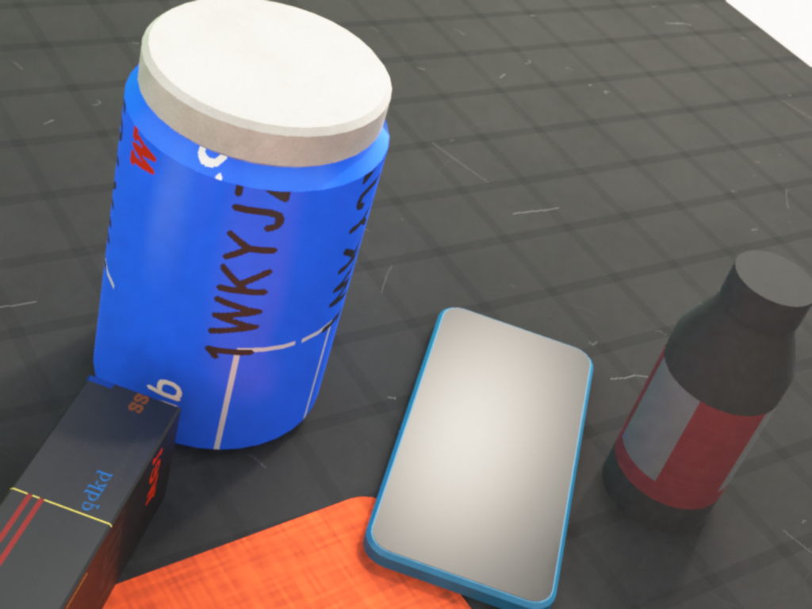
Of the pair the jar at (238, 213) and the spot at pixel (650, 540), the one farther out is the spot at pixel (650, 540).
Between the spot at pixel (510, 229) and the bottle at (709, 395), the object deeper in the scene is the spot at pixel (510, 229).
In this photo, of the spot at pixel (445, 250) and the spot at pixel (21, 454), the more distant one is the spot at pixel (445, 250).
A straight line from the jar at (238, 213) to the bottle at (709, 395) would be 18 centimetres long.
Between the spot at pixel (565, 186) and the phone at (484, 464), the one lying at greater depth is the spot at pixel (565, 186).
From the lens, the spot at pixel (342, 115) is about 38 centimetres away.
The picture puts the spot at pixel (427, 566) at a depth of 43 centimetres.
The actual distance between the phone at (484, 464) and the spot at pixel (510, 229) is close to 17 centimetres.
